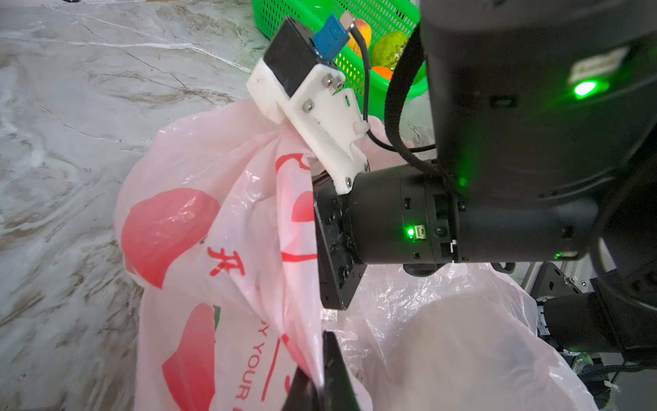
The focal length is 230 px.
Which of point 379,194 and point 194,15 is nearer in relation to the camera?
point 379,194

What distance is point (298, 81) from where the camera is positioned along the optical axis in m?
0.12

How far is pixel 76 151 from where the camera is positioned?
0.25 m

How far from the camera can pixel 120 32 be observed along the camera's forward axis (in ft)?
1.10

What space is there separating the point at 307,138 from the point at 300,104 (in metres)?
0.02

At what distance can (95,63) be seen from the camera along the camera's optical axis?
0.987 ft

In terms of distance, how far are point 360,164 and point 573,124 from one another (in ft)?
0.35

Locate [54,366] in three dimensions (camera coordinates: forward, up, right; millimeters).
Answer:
(175, -106, -206)

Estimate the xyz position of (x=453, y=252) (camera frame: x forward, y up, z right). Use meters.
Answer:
(0.117, -0.017, 0.066)

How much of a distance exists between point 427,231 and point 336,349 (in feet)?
0.22

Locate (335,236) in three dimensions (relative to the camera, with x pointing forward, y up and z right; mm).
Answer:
(124, -10, 6)

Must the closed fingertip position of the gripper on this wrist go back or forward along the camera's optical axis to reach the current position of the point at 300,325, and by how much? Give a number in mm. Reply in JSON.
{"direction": "back", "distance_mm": 18}

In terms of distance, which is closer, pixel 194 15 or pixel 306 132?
pixel 306 132

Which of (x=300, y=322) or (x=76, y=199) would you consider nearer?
(x=300, y=322)

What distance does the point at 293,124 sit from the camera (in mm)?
124

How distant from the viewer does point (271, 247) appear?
0.10 meters

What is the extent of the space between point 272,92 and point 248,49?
36.1cm

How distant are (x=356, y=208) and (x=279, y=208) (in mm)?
52

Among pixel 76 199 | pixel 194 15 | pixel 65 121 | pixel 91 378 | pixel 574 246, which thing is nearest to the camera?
pixel 574 246

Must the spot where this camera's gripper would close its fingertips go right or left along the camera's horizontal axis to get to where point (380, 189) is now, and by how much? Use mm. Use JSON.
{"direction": "right", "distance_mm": 32}

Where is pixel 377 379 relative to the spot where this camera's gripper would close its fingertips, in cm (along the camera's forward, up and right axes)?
(13.1, -9.7, 5.3)

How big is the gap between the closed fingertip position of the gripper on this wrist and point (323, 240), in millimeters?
44

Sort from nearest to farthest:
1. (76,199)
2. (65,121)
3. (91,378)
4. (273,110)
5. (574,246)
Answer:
(574,246)
(273,110)
(91,378)
(76,199)
(65,121)

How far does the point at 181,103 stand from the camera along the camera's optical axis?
31.2 cm

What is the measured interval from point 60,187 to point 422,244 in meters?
0.33

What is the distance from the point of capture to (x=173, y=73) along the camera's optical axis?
1.084 ft

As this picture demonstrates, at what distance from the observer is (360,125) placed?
14.7 centimetres
